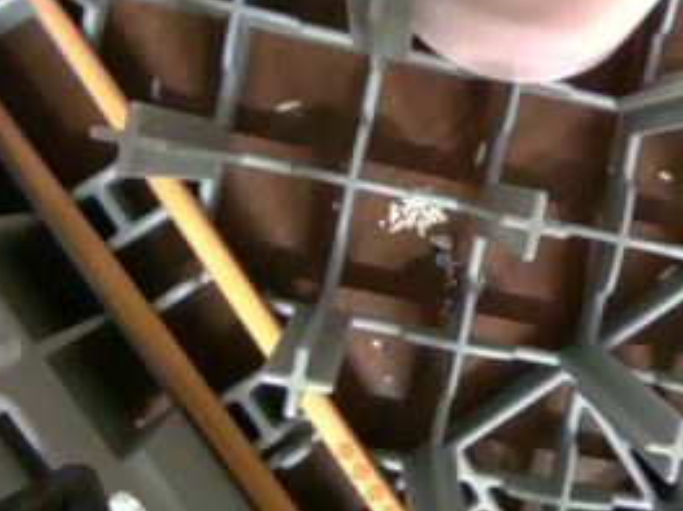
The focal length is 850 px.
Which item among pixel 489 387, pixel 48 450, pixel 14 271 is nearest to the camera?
pixel 48 450

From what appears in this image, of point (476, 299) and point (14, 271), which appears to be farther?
point (476, 299)

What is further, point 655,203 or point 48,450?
point 655,203

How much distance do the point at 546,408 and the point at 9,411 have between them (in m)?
0.143

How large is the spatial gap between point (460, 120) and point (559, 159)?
3.2 cm

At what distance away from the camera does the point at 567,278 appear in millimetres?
249

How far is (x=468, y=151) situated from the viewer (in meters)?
0.247

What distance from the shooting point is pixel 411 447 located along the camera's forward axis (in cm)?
25.6

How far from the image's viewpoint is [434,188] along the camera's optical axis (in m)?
0.249

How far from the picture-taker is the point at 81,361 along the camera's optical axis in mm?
226

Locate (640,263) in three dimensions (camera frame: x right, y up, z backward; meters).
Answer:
(0.089, -0.003, -0.240)

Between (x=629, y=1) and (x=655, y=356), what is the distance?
13.0 cm

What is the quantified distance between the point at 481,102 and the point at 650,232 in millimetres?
65

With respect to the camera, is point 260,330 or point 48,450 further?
point 260,330

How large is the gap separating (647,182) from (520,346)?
65 mm

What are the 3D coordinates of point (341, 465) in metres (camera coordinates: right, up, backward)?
(0.001, -0.057, -0.235)

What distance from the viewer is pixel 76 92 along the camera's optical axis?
0.821ft

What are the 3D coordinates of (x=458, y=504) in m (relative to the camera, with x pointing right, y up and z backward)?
(0.030, -0.062, -0.212)

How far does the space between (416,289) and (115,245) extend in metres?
0.083

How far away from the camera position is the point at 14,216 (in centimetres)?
22.5

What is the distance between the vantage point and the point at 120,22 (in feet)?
0.818

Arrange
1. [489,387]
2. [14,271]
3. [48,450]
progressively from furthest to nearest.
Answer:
[489,387], [14,271], [48,450]

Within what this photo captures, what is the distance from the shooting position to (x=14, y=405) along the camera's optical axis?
0.587 feet
